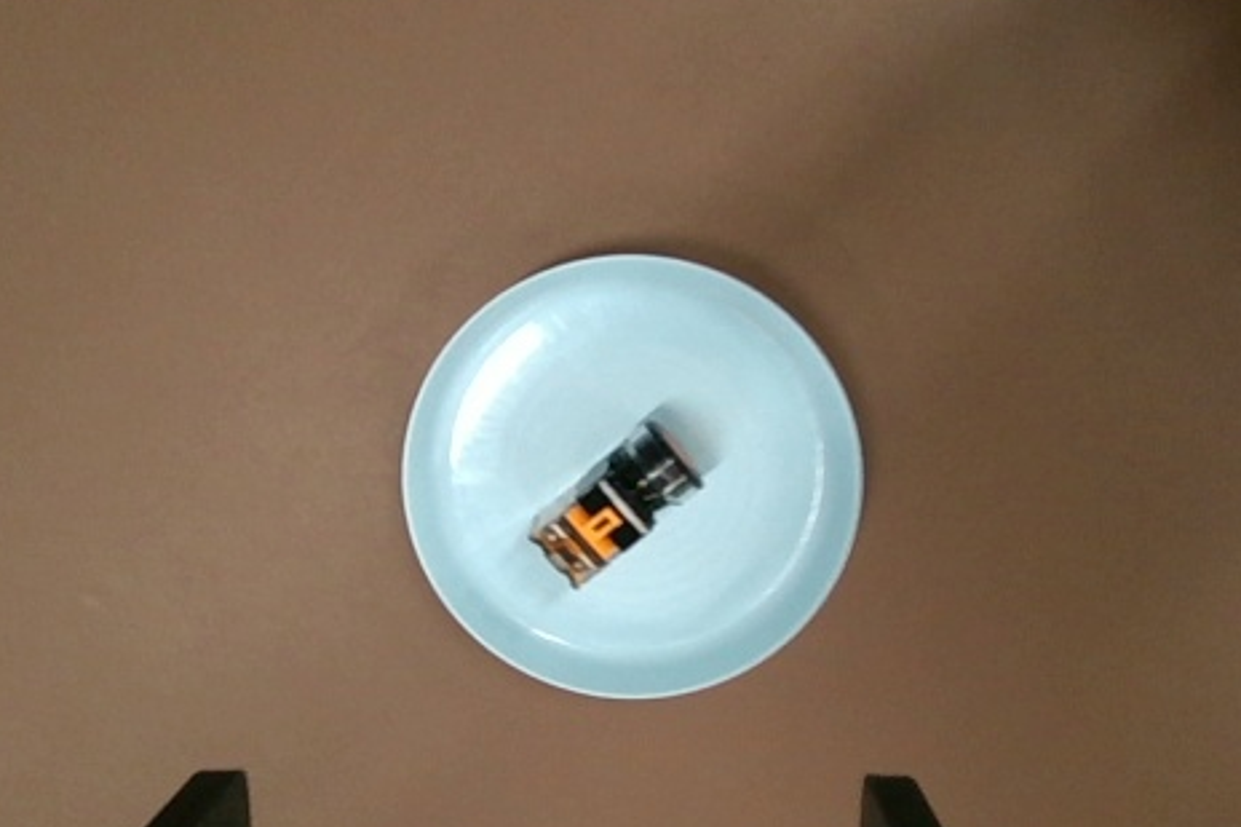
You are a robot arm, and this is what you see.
What does the pale blue plate measure across in centimeters? No need to be exact. Roughly 19 cm.
Could you estimate how far the pale blue plate is from the camera in centimeters? No need to be exact. Looks like 42 cm.
